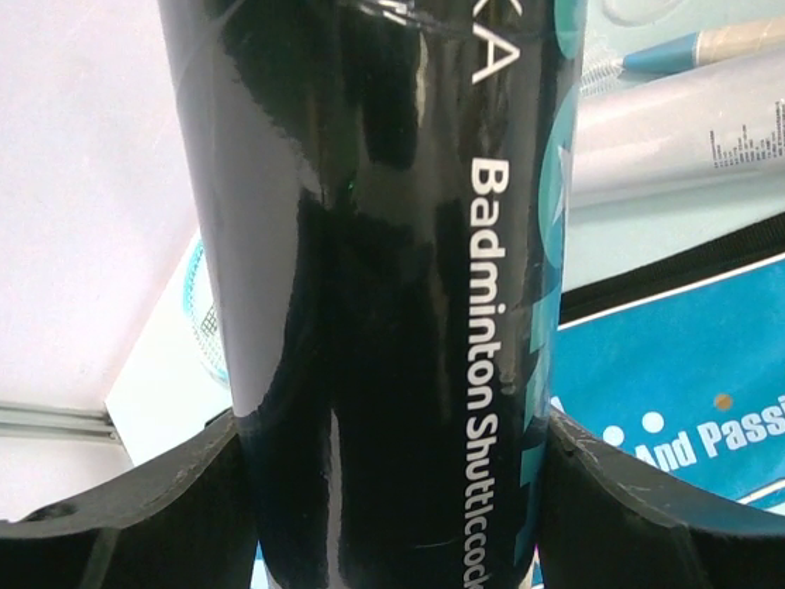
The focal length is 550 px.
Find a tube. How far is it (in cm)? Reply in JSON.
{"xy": [739, 117], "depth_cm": 28.3}
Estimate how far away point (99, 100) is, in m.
0.57
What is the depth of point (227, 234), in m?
0.09
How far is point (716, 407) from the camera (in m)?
0.30
